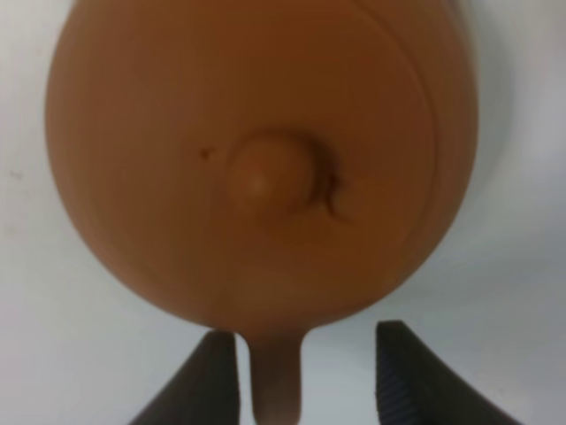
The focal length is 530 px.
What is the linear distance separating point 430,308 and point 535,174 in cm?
5.0

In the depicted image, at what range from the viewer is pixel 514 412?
0.589ft

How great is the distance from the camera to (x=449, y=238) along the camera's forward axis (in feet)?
0.52

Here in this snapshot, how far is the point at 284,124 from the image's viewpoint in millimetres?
108

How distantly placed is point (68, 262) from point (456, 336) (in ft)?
0.39

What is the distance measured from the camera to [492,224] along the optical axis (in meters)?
0.16

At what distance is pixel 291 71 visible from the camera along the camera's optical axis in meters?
0.11

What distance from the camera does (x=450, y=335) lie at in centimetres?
16.9

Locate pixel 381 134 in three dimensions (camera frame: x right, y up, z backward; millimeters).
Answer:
(21, 17, -112)

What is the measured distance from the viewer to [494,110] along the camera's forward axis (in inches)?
5.69

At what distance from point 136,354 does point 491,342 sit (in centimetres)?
11.1

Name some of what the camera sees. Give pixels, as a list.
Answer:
- handle (276, 381)
- teapot (265, 159)

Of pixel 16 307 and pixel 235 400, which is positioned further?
pixel 16 307

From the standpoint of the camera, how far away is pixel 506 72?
14.1cm

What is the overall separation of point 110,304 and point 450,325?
0.342 ft

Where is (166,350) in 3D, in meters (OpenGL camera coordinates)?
(-0.036, -0.042, -0.167)
